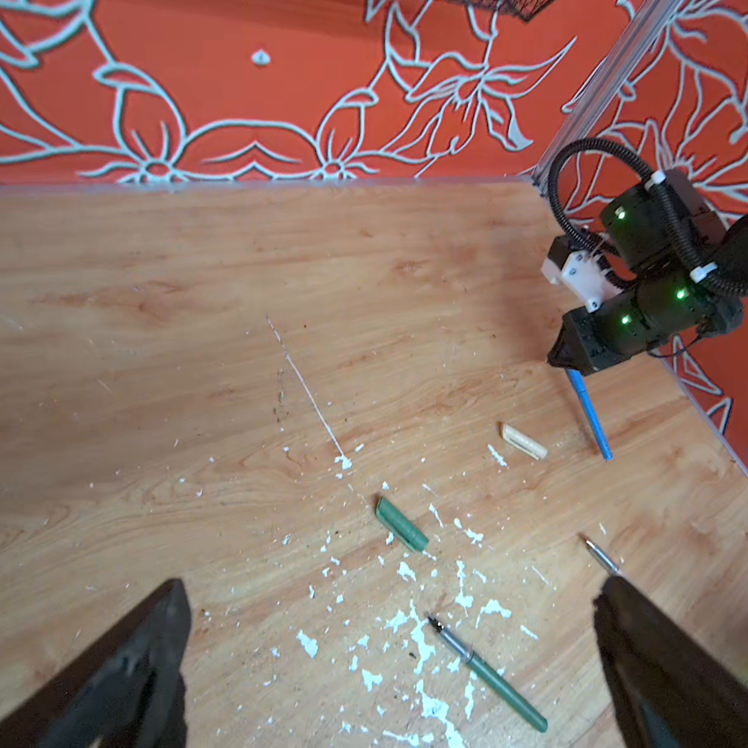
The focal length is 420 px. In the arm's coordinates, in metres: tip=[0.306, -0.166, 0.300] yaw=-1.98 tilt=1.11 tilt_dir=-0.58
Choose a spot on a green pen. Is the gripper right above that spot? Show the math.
Green pen: pixel (460, 647)
Where the gripper would land: (268, 656)
Gap right in the image ≈ 0.157 m
Gap up in the image ≈ 0.006 m
Image right, in the arm's axes = (cos(yaw), sin(yaw)) = (cos(-1.98), sin(-1.98)) = (-0.398, -0.917)
Image up, in the arm's axes = (-sin(yaw), cos(yaw)) = (0.917, -0.398)
Move = gap right × image right + gap up × image up = 0.157 × (-0.398, -0.917) + 0.006 × (0.917, -0.398) = (-0.057, -0.146) m
Goal = tip + move = (0.306, -0.166) + (-0.057, -0.146) = (0.249, -0.312) m
Distance to move = √((-0.057)² + (-0.146)²) = 0.157 m
Lined up (within 0.02 m)? 0.157 ≥ 0.02, so no
